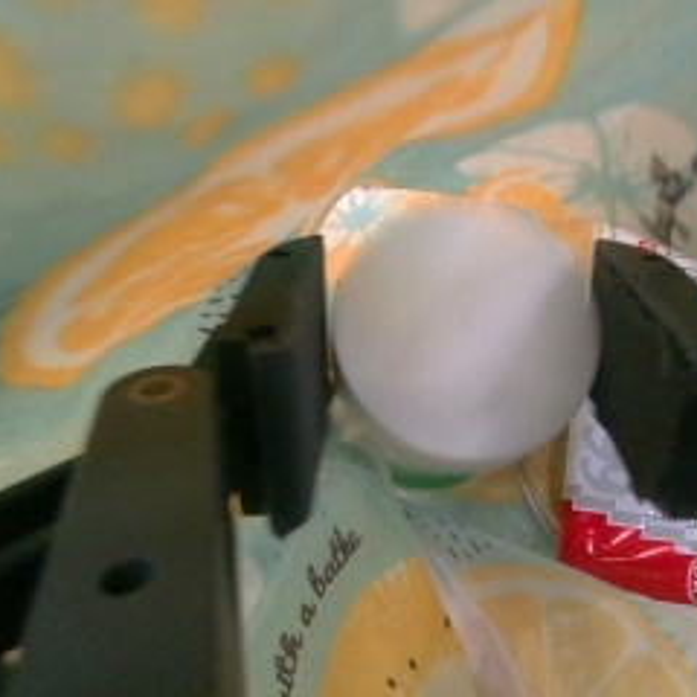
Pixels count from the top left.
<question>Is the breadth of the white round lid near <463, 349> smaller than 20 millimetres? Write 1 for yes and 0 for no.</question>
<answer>0</answer>
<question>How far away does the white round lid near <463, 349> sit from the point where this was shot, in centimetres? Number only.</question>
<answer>9.8</answer>
